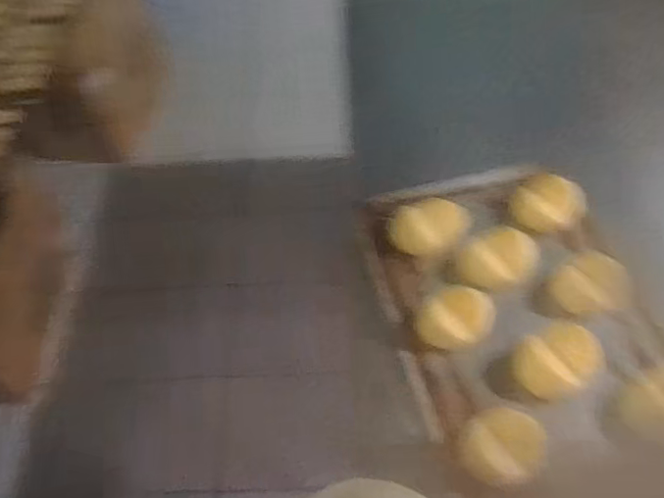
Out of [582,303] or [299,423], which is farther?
[299,423]

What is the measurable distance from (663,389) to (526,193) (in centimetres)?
31.0

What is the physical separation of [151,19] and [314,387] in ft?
4.546

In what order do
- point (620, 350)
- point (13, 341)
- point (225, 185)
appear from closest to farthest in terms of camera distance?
point (620, 350) → point (13, 341) → point (225, 185)

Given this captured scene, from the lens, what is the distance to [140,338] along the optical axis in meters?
1.710

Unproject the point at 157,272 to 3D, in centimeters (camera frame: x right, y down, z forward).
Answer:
(-56.5, 7.5, 179.2)

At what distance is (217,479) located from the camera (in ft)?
5.165

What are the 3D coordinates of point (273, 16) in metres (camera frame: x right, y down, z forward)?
(-0.286, -1.133, 2.694)

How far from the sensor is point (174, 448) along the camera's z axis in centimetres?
159.3

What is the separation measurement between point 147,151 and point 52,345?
2.442ft

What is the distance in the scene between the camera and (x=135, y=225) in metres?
1.746

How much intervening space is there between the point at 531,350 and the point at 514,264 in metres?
0.116

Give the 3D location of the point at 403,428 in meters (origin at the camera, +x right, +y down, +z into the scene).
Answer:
(0.085, 0.213, 0.657)

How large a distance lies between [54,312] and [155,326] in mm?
291

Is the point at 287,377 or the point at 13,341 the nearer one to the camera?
the point at 13,341

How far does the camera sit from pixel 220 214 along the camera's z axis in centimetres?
190.0

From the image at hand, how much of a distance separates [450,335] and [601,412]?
0.185 meters

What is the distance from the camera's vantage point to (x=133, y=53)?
74.21 inches

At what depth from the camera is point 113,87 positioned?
6.070 ft

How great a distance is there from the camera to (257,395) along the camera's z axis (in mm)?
1713

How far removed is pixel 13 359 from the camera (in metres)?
1.503

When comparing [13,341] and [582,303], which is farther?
[13,341]

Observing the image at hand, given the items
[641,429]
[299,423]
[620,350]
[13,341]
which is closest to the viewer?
[641,429]
